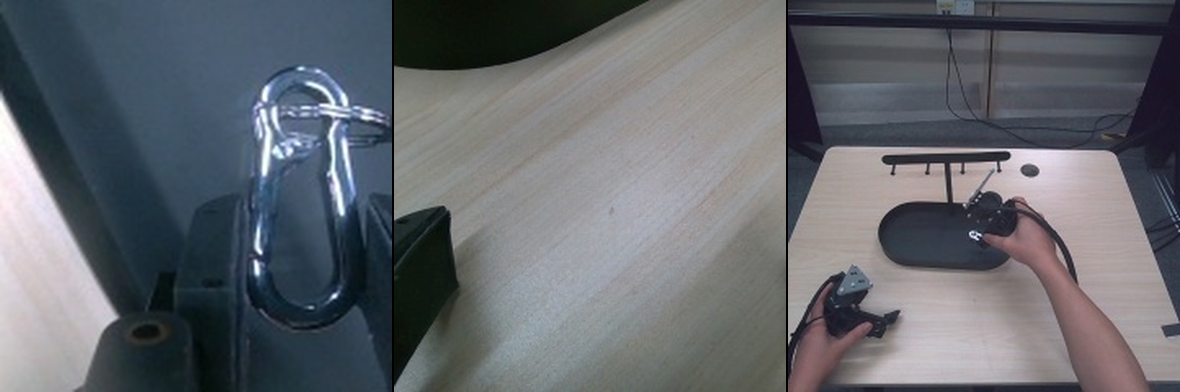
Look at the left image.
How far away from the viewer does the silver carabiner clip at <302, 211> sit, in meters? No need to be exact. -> 0.15 meters.
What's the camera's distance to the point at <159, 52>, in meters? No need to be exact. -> 0.16 meters.
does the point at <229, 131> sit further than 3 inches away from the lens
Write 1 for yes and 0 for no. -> 1
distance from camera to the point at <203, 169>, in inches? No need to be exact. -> 6 inches.
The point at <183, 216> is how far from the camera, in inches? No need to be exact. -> 6 inches.
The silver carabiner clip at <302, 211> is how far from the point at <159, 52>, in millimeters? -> 59 millimeters.
